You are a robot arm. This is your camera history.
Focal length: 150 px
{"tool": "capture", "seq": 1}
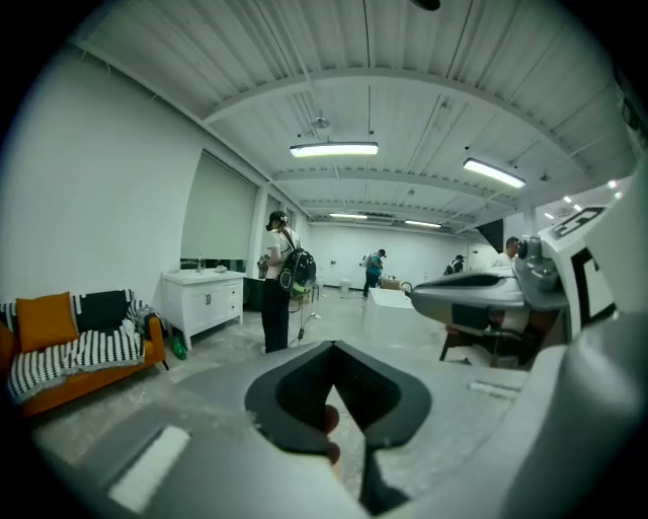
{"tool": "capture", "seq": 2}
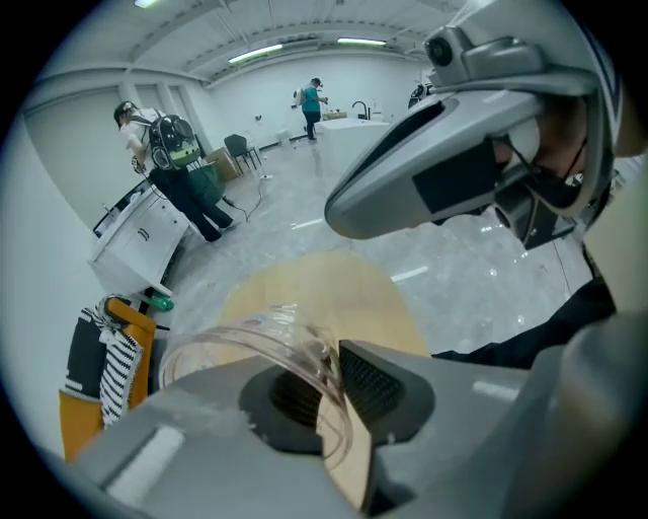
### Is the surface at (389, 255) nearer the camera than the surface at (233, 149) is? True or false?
true

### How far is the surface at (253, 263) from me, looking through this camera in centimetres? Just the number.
107

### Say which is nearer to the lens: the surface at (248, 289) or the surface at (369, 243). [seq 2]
surface at (248, 289)

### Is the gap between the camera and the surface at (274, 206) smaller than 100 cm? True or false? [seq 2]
false

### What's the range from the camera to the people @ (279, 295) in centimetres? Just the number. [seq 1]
134

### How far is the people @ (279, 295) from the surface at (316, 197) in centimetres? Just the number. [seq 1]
334

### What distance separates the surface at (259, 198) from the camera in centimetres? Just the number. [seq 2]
173

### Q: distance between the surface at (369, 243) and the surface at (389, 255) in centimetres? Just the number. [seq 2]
16

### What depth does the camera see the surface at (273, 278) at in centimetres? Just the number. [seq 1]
134

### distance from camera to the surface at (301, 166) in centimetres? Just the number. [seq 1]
256

